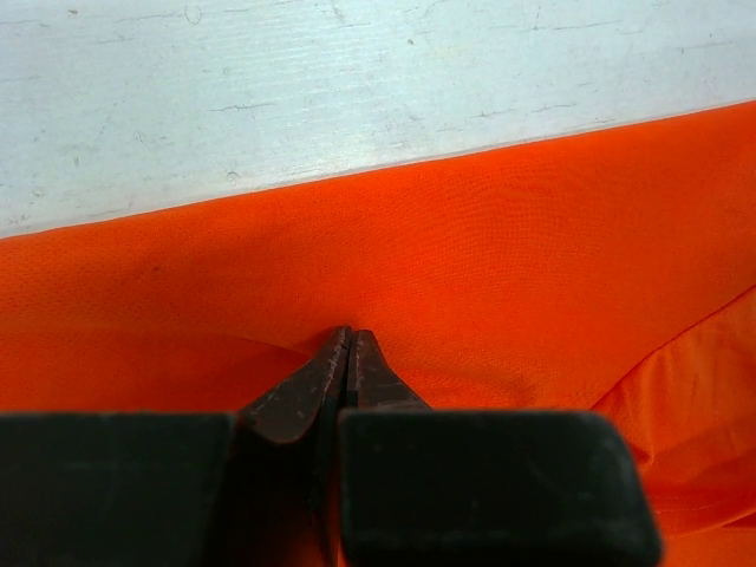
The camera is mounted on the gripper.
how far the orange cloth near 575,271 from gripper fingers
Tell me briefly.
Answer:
The Euclidean distance from the gripper fingertips to the orange cloth near 575,271 is 8.9cm.
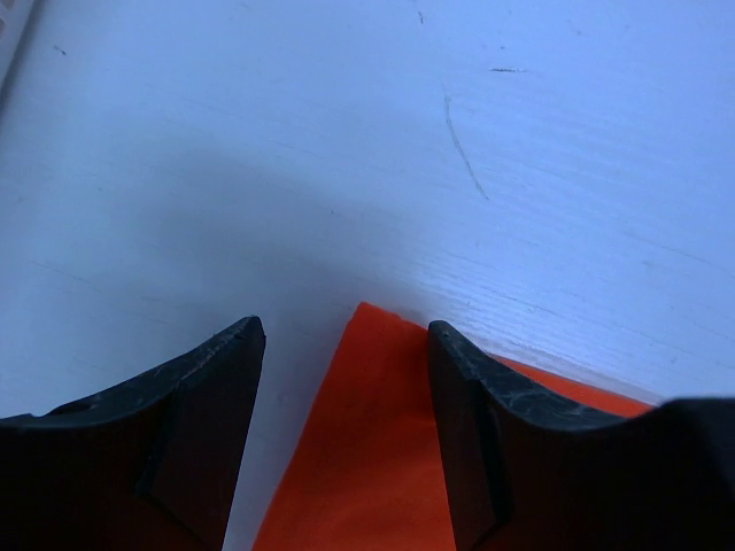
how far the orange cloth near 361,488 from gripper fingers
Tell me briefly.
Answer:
The Euclidean distance from the gripper fingertips to the orange cloth near 361,488 is 5.6cm.
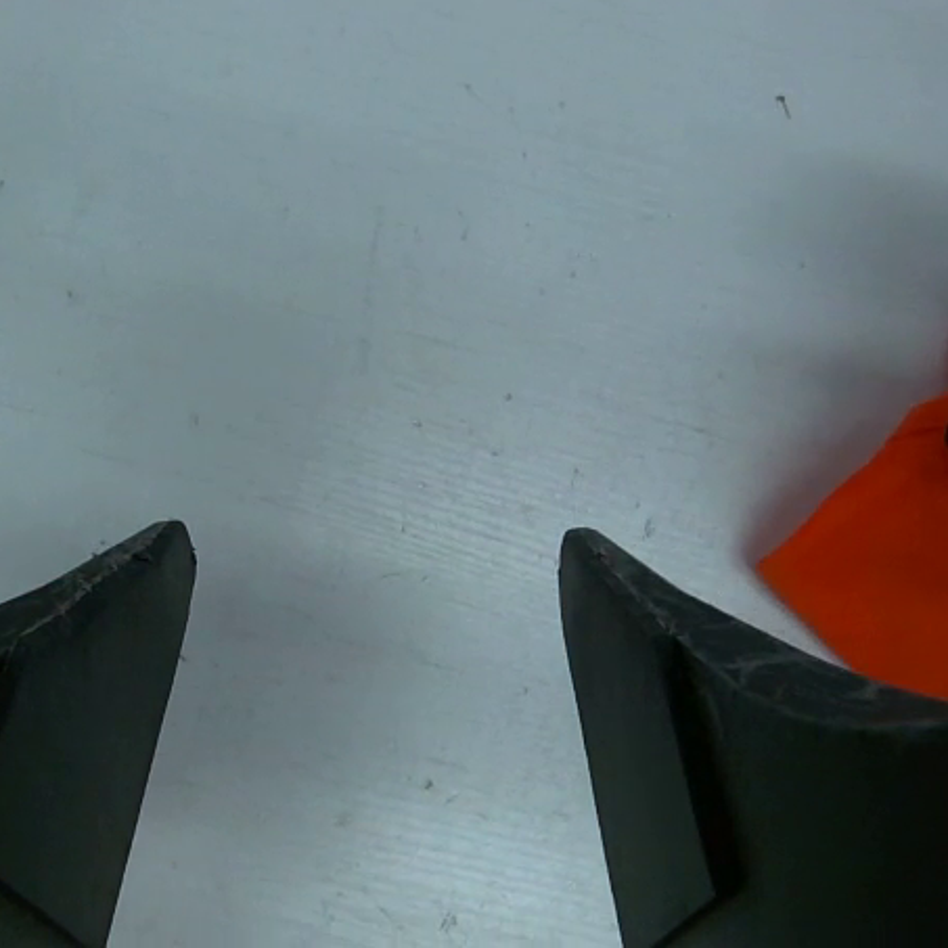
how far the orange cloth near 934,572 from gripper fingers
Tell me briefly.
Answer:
The Euclidean distance from the gripper fingertips to the orange cloth near 934,572 is 22.8cm.
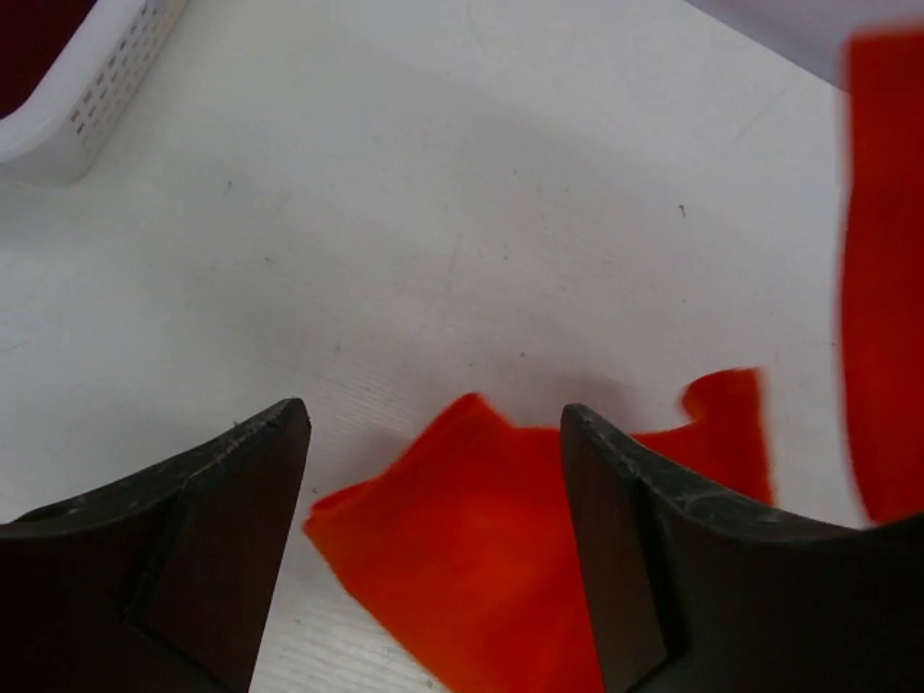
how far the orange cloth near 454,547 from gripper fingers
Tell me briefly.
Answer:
The Euclidean distance from the gripper fingertips to the orange cloth near 454,547 is 18.7cm.
